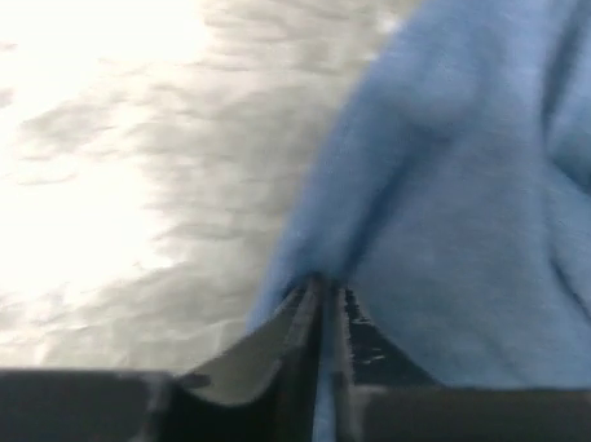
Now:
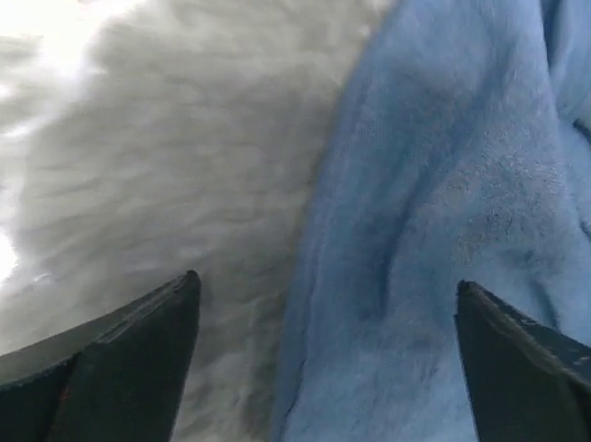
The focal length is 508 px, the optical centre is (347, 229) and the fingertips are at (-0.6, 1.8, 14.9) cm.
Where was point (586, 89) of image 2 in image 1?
out of view
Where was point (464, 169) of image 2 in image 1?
[428, 213]
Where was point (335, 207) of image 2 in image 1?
[304, 239]
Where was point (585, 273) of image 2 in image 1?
[574, 353]
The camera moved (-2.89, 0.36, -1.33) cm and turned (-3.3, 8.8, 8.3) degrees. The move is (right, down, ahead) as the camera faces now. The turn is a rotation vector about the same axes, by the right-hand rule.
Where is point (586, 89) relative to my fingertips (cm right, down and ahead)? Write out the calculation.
Same point in image 1: out of view, so can't triangulate
Estimated depth ~ 14.8 cm
Right of the camera = (x - centre x) * depth / focal length = (586 - 347) * 14.8 / 508 = 7.0 cm
Down from the camera = (y - centre y) * depth / focal length = (89 - 229) * 14.8 / 508 = -4.1 cm
Offset = (right, down, depth) - fingertips = (7.0, -4.1, 14.8) - (-0.6, 1.8, 14.9) = (7.6, -5.9, -0.1) cm
Between the fingers? no
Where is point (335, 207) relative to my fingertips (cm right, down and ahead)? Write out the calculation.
Same point in image 1: (304, 239)
Lens distortion: small
With the camera's turn undone = (304, 239) rotated by (3.3, -8.8, -8.3) degrees = (224, 222)
Shift in x = 224 - 335 = -111 px
Pixels from centre = 224 - 347 = -123 px
Depth = (focal length * move right - pixels from centre * move ahead) / shift = (508 * (-2.89) - (-123) * (-1.33)) / (-111) = (-1468.12 - 163.59) / (-111) = -1631.71 / (-111) = 14.7 cm
Right of the camera = (x - centre x) * depth / focal length = (335 - 347) * 14.7 / 508 = -0.3 cm
Down from the camera = (y - centre y) * depth / focal length = (207 - 229) * 14.7 / 508 = -0.6 cm
Offset = (right, down, depth) - fingertips = (-0.3, -0.6, 14.7) - (-0.6, 1.8, 14.9) = (0.3, -2.4, -0.2) cm
Between the fingers? no
